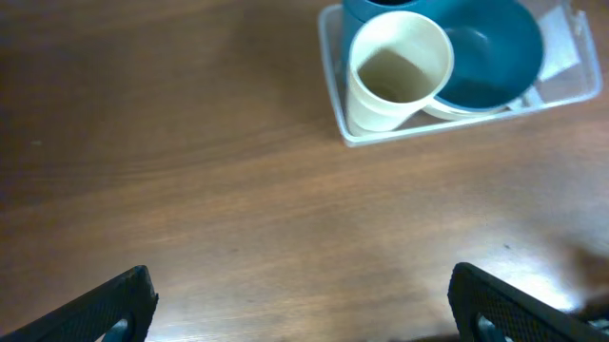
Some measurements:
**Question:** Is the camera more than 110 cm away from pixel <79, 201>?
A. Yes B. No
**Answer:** B. No

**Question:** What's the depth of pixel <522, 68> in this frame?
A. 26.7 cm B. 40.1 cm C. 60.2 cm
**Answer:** B. 40.1 cm

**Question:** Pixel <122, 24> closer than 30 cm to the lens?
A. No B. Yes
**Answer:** A. No

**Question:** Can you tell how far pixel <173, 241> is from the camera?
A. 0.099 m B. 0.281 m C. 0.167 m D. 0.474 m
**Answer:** D. 0.474 m

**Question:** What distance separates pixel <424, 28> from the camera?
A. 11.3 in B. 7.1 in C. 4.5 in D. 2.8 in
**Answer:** A. 11.3 in

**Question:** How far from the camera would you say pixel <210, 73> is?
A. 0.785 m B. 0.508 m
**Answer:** B. 0.508 m

